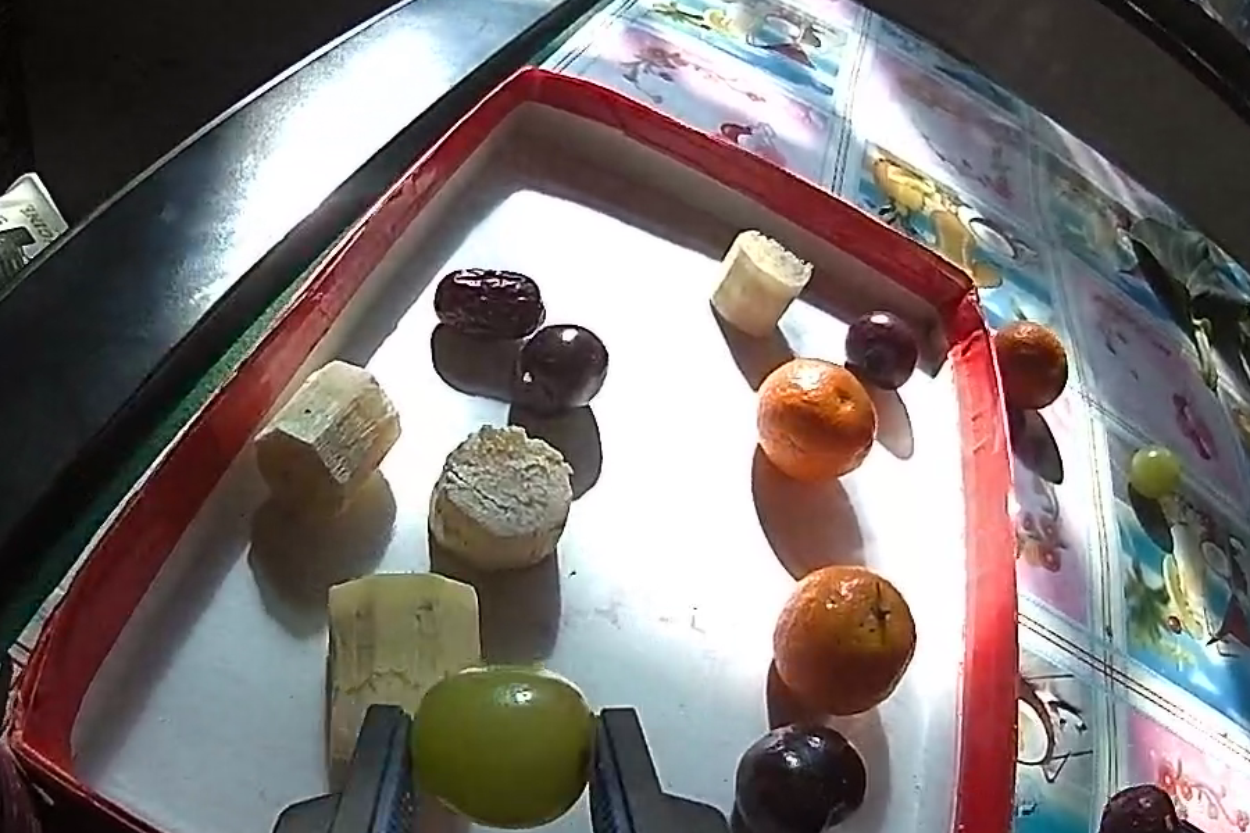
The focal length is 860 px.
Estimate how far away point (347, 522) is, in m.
0.205
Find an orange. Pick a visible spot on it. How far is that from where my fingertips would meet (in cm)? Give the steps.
Where the fingertips would meet: at (500, 733), depth ≈ 13.1 cm
Orange: at (815, 414), depth ≈ 22.6 cm
Forward = object depth − fingertip depth = 22.6 − 13.1 = 9.5 cm
Right of the fingertips ≈ 8.7 cm
Down from the fingertips ≈ -6.1 cm
Distance = √(forward² + right² + down²) = √(9.5² + 8.7² + (-6.1)²) = 14.3 cm
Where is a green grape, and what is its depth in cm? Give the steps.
Position in the image: (499, 739)
Opposite edges: (492, 824), (509, 667)
Span in pixels = √((509 − 492)² + (824 − 667)²) = 158 px
Real span ≈ 2.2 cm
Depth = focal length × real span / span in pixels = 860 × 2.2 / 158 = 12.0 cm
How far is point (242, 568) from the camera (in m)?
0.192
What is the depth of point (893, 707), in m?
0.213
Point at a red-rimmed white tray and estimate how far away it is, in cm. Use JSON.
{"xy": [167, 701], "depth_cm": 17.1}
